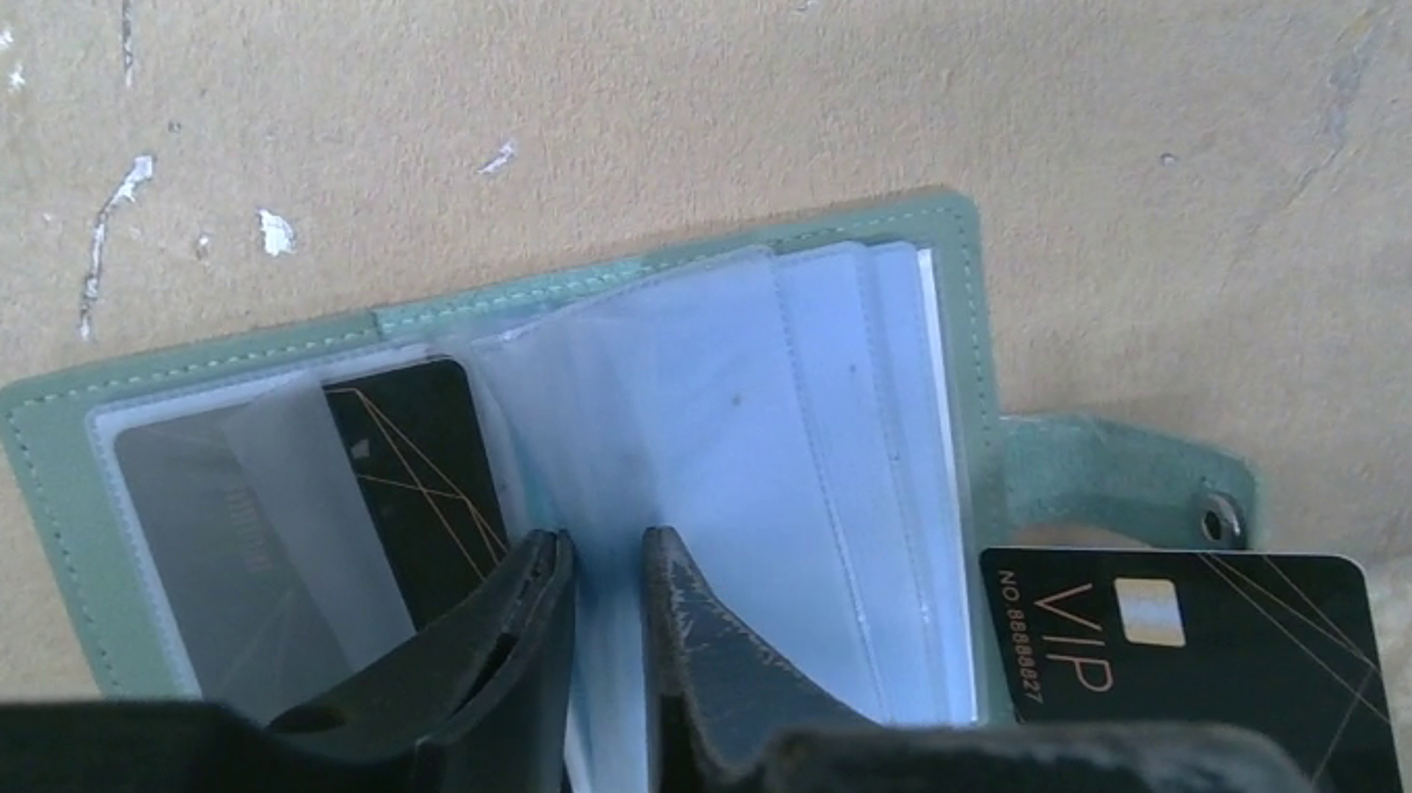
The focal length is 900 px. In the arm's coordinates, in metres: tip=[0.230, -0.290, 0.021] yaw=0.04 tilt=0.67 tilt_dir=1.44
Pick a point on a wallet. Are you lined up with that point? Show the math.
Wallet: at (734, 385)
Spot straight below the gripper: (605, 545)
Error right in the picture ≈ 0.021 m
Error up in the picture ≈ 0.027 m
Picture right, in the arm's axes = (cos(yaw), sin(yaw)) = (cos(0.04), sin(0.04)) = (0.999, 0.040)
Picture up, in the arm's axes = (-sin(yaw), cos(yaw)) = (-0.040, 0.999)
Move = error right · picture right + error up · picture up = 0.021 · (0.999, 0.040) + 0.027 · (-0.040, 0.999) = (0.020, 0.028) m
New position = tip + move = (0.230, -0.290) + (0.020, 0.028) = (0.250, -0.262) m
Length of the move = √(0.020² + 0.028²) = 0.034 m
Lined up (within 0.02 m)? 0.034 ≥ 0.02, so no
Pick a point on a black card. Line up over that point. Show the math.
Black card: at (1180, 638)
Spot straight below the gripper: (605, 545)
Error right in the picture ≈ 0.083 m
Error up in the picture ≈ -0.008 m
Picture right, in the arm's axes = (cos(yaw), sin(yaw)) = (cos(0.04), sin(0.04)) = (0.999, 0.040)
Picture up, in the arm's axes = (-sin(yaw), cos(yaw)) = (-0.040, 0.999)
Move = error right · picture right + error up · picture up = 0.083 · (0.999, 0.040) + (-0.008) · (-0.040, 0.999) = (0.083, -0.005) m
New position = tip + move = (0.230, -0.290) + (0.083, -0.005) = (0.313, -0.295) m
Length of the move = √(0.083² + (-0.005)²) = 0.083 m
Lined up before the move (within 0.02 m)? 0.083 ≥ 0.02, so no
